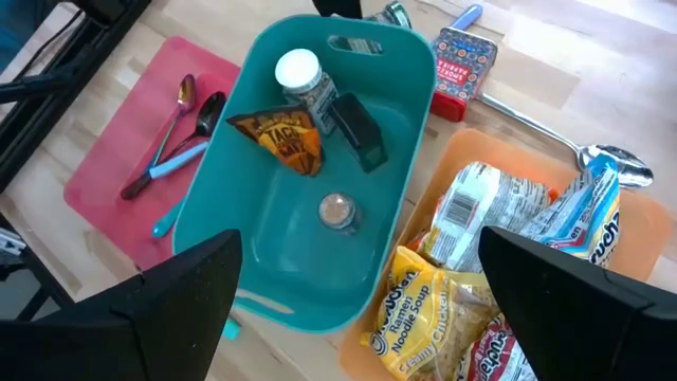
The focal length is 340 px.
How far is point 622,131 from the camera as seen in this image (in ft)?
1.159

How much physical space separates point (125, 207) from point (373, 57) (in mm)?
392

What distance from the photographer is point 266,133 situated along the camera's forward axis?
346mm

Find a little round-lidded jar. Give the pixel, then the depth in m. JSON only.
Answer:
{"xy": [337, 212], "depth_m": 0.360}

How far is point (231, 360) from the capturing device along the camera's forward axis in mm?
395

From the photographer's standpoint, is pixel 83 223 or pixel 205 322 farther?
pixel 83 223

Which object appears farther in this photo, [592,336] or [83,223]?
[83,223]

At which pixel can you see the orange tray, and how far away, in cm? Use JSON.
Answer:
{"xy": [464, 148], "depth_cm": 34.5}

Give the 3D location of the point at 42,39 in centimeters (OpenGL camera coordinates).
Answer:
(-52.8, 26.8, -61.4)

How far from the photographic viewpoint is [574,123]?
36.7cm

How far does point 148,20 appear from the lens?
0.562m

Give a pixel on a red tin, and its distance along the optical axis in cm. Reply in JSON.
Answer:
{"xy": [459, 58], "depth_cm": 36.9}

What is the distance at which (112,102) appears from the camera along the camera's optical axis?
1.766ft

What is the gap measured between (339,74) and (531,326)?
0.354 m

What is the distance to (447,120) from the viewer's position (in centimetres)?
39.9

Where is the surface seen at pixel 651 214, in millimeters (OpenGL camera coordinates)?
(260, -21, -282)

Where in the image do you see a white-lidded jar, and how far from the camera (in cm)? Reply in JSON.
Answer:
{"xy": [299, 73], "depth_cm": 33.3}

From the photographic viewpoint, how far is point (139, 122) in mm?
512

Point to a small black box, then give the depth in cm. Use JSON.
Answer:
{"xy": [358, 129], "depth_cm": 34.6}

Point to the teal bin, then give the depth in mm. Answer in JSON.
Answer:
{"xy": [307, 201], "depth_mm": 416}

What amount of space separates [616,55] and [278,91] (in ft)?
1.214

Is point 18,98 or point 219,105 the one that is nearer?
point 219,105

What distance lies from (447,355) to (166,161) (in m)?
0.421
